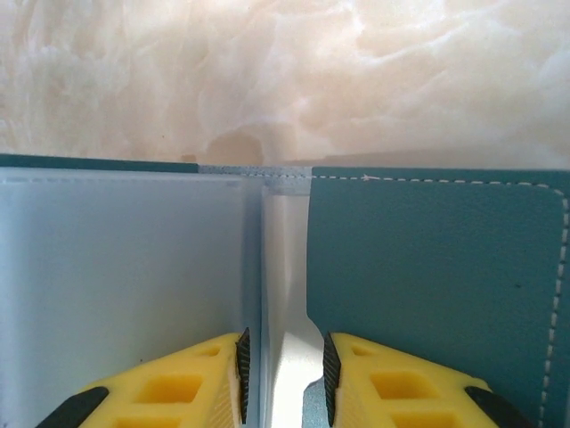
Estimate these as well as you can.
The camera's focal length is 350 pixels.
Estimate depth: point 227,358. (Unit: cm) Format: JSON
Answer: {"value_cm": 7.5}
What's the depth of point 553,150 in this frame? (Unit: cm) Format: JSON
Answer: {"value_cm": 6.6}
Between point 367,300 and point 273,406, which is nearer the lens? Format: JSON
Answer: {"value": "point 367,300"}
